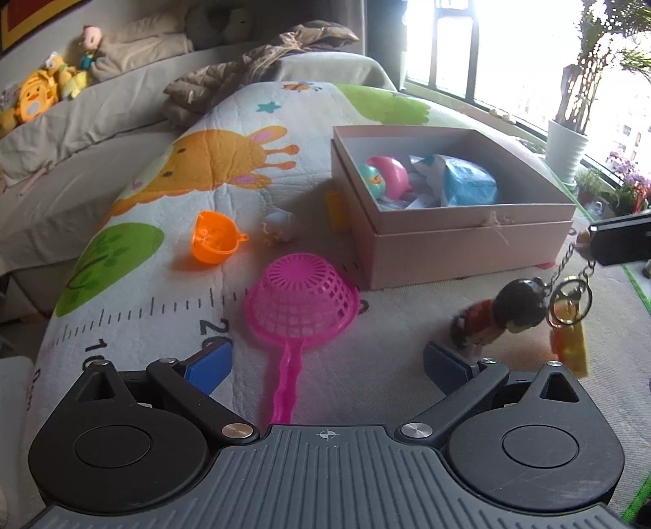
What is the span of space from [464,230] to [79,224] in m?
0.907

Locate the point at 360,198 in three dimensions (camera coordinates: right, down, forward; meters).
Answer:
(0.026, -0.054, 0.230)

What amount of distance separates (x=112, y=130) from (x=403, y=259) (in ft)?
4.510

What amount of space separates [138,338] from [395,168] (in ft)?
0.909

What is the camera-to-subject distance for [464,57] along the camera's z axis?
89.21 inches

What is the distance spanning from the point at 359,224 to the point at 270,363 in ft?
0.402

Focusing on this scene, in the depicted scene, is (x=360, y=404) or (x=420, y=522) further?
(x=360, y=404)

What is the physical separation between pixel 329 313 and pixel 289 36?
35.43 inches

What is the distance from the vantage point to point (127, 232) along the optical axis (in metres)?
0.295

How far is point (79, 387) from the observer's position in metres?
0.064

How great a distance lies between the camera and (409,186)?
0.303m

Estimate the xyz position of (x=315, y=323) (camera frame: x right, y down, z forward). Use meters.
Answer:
(-0.007, 0.035, 0.193)

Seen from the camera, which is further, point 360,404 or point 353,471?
point 360,404

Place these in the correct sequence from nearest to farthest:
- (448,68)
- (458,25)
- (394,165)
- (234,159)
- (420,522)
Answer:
(420,522), (394,165), (234,159), (458,25), (448,68)

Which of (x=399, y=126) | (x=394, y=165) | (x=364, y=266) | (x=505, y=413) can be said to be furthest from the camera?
(x=399, y=126)

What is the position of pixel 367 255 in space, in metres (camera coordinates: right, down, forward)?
(0.030, -0.010, 0.219)

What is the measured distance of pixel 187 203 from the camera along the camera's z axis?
13.30 inches

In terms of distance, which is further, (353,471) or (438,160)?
(438,160)

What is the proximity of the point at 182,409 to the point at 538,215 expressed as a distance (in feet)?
0.855

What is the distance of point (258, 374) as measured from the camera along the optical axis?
17.9cm

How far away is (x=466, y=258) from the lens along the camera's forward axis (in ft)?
0.713

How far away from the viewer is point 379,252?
0.202 metres

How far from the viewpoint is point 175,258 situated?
259 millimetres
